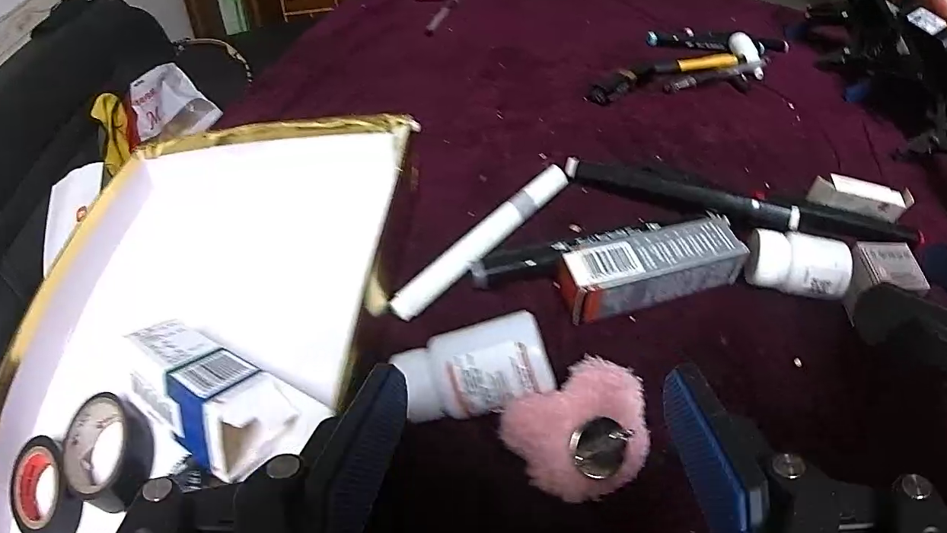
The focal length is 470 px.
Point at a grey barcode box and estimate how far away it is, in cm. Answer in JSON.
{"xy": [642, 269], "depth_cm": 21.4}
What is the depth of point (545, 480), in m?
0.155
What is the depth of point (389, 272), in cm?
22.2
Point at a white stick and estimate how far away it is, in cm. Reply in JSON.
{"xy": [514, 212], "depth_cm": 25.8}
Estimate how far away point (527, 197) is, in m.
0.263
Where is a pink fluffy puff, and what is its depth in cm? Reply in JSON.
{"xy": [540, 421], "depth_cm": 16.1}
